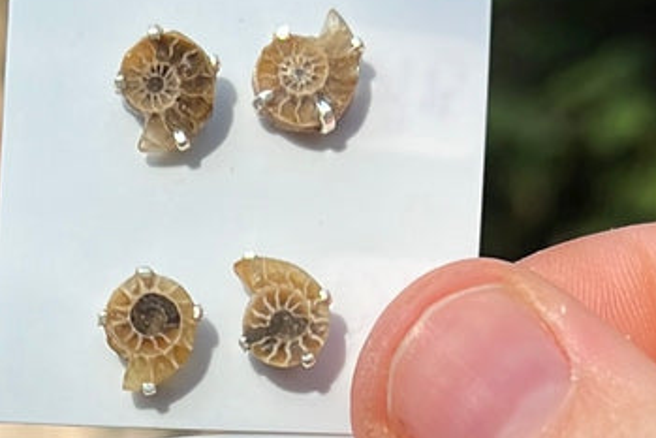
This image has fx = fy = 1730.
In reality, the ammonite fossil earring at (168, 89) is 0.8 cm wide.
